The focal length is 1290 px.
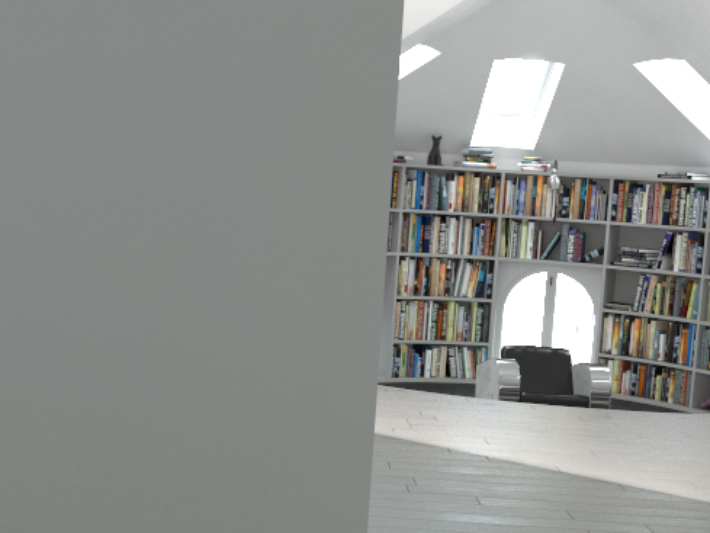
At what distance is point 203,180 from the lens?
3.29 meters

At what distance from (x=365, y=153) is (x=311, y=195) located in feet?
0.57

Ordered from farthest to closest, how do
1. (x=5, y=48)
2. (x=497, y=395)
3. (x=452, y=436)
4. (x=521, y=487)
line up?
(x=497, y=395), (x=452, y=436), (x=521, y=487), (x=5, y=48)

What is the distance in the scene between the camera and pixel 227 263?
3.31 metres

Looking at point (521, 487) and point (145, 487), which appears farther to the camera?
point (521, 487)

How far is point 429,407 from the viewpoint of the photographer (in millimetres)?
6932

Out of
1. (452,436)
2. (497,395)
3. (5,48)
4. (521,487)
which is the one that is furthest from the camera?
(497,395)

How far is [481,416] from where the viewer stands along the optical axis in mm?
6782

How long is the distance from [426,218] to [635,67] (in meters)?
2.23

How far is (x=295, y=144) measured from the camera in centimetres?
330

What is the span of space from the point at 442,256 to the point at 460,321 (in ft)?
2.04

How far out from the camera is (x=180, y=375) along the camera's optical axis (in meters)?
3.32

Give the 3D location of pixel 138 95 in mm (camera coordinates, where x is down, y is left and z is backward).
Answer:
(-438, 553, -3269)

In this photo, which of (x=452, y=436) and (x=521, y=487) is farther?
(x=452, y=436)

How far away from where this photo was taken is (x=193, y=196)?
329 centimetres

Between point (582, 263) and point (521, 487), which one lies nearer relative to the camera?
point (521, 487)

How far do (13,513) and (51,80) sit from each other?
44.7 inches

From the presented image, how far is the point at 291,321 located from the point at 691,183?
841cm

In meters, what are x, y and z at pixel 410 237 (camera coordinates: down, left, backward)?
(-0.25, -0.48, -11.43)

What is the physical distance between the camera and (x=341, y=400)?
335 centimetres

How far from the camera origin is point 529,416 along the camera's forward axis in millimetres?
6890

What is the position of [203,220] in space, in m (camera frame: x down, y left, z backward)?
(-0.12, 0.39, -3.30)

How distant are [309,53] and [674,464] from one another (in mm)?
3366
